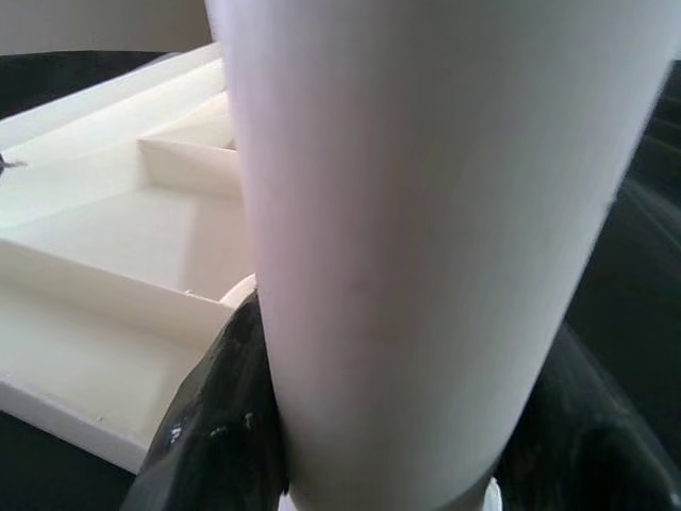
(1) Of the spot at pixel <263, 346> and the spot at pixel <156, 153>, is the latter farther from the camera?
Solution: Yep
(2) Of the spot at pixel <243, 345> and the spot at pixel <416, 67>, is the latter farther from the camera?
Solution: Nope
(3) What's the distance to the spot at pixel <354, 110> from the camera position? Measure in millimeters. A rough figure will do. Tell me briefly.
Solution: Roughly 46 millimetres.
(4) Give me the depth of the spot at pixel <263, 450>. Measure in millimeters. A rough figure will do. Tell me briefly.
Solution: 60 millimetres, roughly.
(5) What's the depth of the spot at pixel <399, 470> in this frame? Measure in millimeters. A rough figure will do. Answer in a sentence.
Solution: The depth is 58 millimetres.
